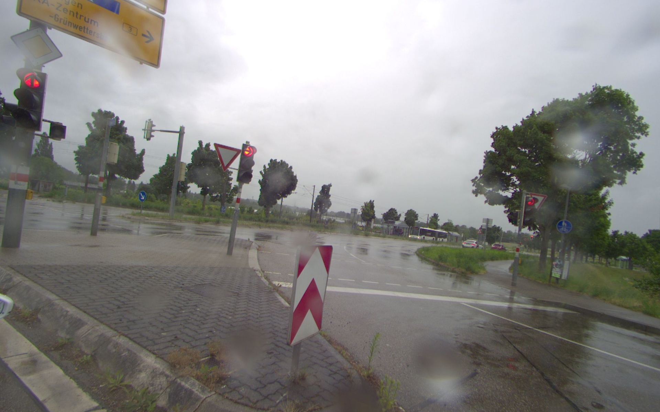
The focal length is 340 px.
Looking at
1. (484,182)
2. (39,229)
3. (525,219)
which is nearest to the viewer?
(39,229)

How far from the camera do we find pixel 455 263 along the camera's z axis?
1699 cm

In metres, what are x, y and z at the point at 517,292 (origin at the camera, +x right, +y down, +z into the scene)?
(6.68, 2.66, 12.16)

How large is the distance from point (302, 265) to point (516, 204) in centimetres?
1573

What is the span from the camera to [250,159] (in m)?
10.1

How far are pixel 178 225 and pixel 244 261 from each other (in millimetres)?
12641

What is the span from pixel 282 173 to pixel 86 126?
23492 mm

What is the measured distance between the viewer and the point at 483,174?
2162 cm

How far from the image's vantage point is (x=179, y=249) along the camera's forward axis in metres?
9.86

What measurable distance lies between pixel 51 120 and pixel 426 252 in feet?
64.6

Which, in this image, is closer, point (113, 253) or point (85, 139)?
point (113, 253)

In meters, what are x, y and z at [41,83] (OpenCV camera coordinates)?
(-5.89, -2.56, 6.88)

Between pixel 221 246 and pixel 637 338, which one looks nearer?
pixel 637 338

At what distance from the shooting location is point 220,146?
9.91 m

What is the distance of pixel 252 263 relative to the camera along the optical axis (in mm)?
9507

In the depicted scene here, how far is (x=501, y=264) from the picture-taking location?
24.8 metres

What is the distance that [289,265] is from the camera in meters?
10.3

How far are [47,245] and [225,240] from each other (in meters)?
5.86

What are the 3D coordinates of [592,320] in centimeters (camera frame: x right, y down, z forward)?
(667, 260, 866)

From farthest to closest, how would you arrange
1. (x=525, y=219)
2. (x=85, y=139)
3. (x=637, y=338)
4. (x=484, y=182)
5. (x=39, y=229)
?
(x=85, y=139) → (x=484, y=182) → (x=525, y=219) → (x=39, y=229) → (x=637, y=338)

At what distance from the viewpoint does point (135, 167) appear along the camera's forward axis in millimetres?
38151

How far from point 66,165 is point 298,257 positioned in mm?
7408

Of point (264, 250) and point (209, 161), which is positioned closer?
point (264, 250)
